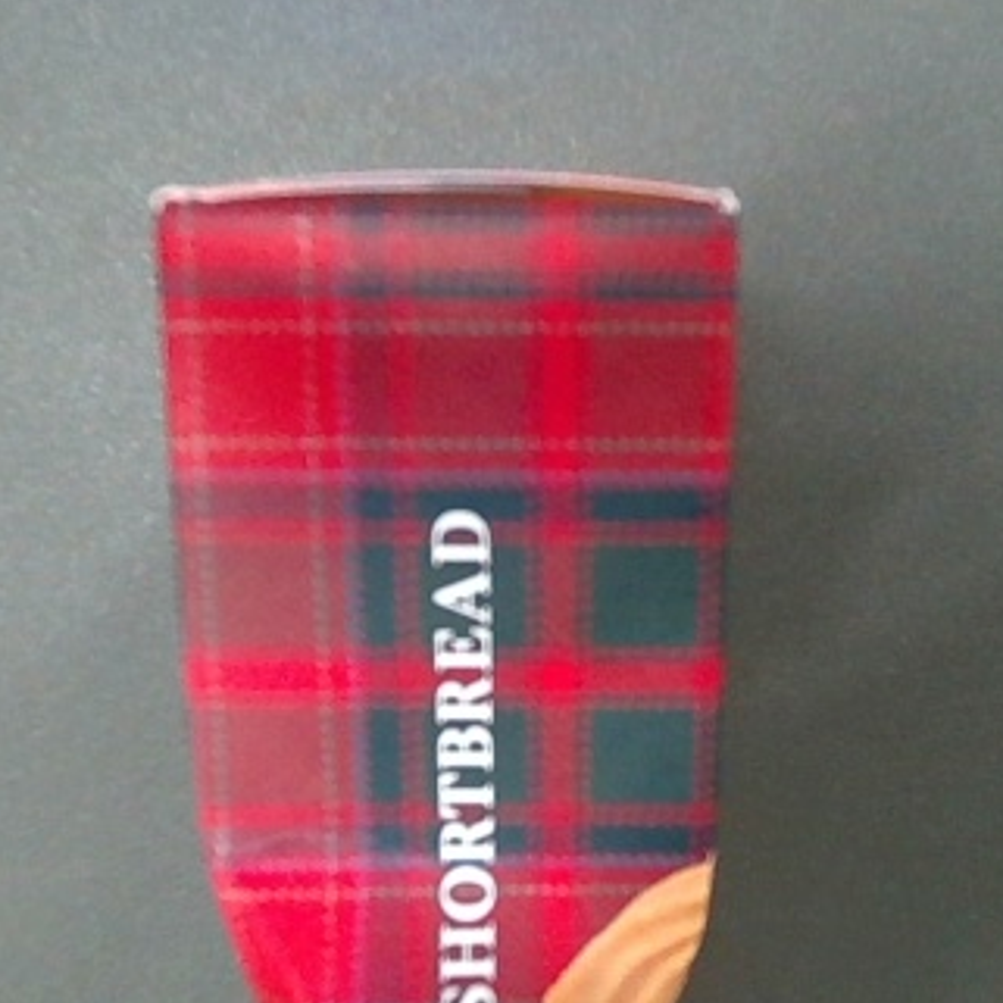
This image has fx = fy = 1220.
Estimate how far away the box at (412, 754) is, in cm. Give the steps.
True span ≈ 3.7 cm
Endpoints: (195, 754), (717, 754)
Span in the image = 717 − 195 = 522 px
Depth = focal length × true span / span in the image = 1220 × 3.7 / 522 = 8.6 cm
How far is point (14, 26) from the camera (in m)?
0.173
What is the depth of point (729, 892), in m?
0.202
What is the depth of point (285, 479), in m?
0.082
